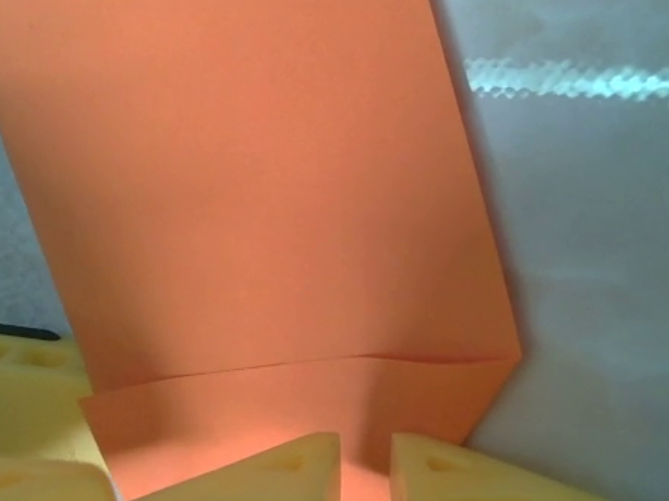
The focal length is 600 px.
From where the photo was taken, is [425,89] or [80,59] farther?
[80,59]

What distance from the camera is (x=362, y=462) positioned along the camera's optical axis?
0.09m

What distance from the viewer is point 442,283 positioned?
7.8cm

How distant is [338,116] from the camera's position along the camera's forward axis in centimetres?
8.1

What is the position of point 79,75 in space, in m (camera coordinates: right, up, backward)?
(-0.047, 0.032, -0.110)

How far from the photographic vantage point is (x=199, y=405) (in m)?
0.12

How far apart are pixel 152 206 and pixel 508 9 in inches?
2.75

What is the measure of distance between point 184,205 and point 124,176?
1.6cm

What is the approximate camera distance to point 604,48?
6.1 cm

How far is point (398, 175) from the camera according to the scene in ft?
0.25

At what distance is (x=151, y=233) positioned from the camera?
11.0cm

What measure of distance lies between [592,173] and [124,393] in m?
0.10

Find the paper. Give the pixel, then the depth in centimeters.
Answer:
(244, 140), 9.1 centimeters

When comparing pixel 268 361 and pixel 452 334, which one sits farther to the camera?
pixel 268 361

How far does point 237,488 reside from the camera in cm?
7.3

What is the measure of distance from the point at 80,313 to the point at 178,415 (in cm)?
3.2

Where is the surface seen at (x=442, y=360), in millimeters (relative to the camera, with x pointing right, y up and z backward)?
(15, -15, -81)

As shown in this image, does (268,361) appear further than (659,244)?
Yes
